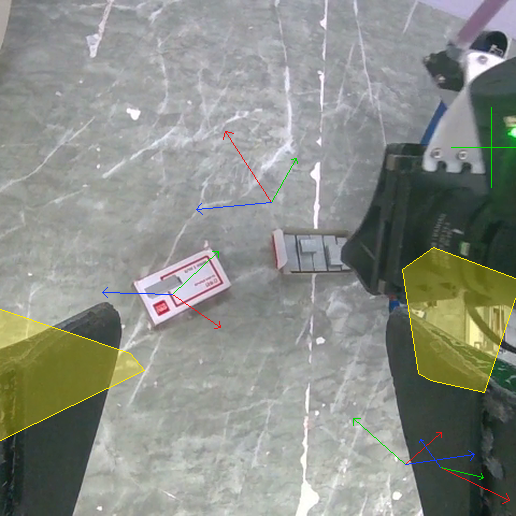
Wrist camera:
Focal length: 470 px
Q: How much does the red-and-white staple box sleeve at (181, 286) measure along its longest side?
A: close to 6.8 cm
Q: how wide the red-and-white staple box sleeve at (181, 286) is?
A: About 3.7 cm.
